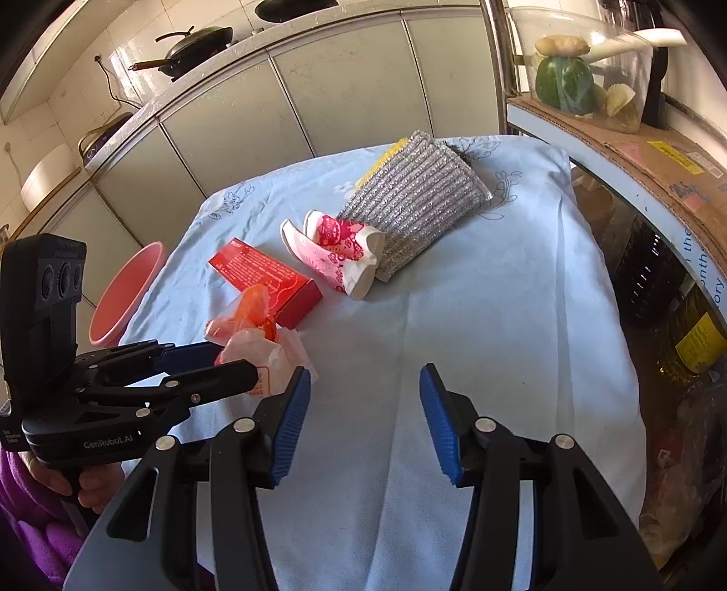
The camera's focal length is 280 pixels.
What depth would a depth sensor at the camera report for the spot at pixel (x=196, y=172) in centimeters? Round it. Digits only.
73
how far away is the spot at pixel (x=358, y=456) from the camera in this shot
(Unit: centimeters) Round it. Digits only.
13
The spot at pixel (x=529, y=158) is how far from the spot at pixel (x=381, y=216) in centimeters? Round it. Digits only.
18
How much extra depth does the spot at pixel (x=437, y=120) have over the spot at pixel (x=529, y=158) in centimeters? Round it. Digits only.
52
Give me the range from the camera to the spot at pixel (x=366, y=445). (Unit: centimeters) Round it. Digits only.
14
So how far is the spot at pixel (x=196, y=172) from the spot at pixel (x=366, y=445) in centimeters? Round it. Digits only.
95
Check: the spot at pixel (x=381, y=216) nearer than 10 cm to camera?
Nope
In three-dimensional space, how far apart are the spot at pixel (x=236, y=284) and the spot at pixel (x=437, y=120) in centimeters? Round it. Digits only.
86
